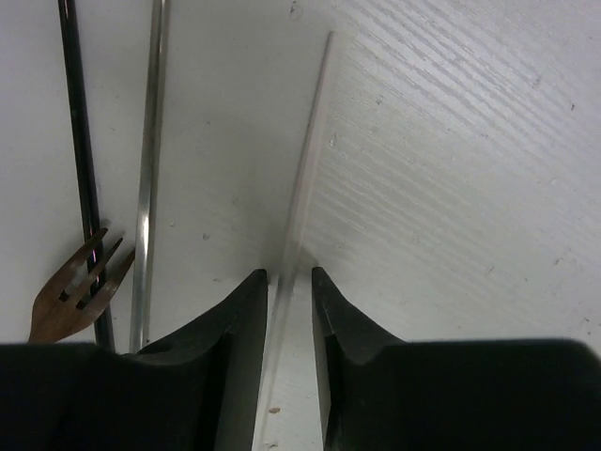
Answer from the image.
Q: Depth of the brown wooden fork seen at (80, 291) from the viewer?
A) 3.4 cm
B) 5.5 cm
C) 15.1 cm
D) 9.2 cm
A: C
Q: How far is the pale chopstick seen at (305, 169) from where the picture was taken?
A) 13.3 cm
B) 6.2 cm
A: A
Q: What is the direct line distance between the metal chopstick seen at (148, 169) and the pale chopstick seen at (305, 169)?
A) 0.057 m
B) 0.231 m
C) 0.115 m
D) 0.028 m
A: A
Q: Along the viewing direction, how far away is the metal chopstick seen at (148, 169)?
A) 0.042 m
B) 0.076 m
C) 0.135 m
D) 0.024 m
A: C
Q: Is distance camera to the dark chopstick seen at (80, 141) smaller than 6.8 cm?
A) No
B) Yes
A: A
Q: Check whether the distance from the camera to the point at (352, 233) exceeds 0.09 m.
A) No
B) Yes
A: B
